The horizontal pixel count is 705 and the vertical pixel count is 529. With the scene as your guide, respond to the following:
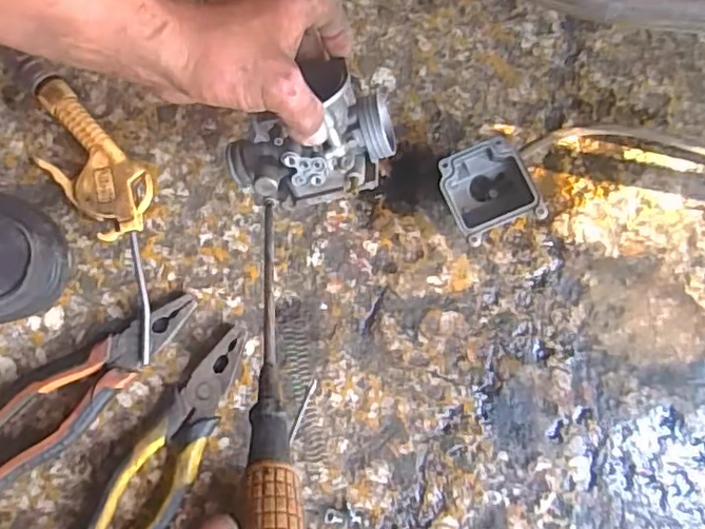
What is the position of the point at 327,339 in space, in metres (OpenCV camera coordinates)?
(-0.020, 0.054, 0.486)

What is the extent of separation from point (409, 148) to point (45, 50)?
0.924 ft

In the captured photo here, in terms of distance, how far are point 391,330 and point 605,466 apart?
178 mm

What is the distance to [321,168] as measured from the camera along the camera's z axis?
1.295ft

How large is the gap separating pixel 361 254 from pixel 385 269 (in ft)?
0.068

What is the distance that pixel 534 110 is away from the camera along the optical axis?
1.683 ft

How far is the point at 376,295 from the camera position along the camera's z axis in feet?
1.609

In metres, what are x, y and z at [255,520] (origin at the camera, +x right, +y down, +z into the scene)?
(-0.039, 0.099, 0.263)

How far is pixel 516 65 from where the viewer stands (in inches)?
20.29

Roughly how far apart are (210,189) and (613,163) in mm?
318

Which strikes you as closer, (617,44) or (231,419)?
(231,419)

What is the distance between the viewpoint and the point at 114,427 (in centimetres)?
46.7

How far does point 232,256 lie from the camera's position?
48.5 centimetres

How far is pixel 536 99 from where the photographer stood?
20.22 inches

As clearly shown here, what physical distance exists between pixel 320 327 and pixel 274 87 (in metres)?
0.211

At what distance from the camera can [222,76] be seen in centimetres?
32.0

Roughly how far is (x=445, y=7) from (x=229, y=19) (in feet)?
0.839

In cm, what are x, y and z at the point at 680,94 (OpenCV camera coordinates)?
(26.2, -13.9, 52.2)

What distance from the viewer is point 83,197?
458mm
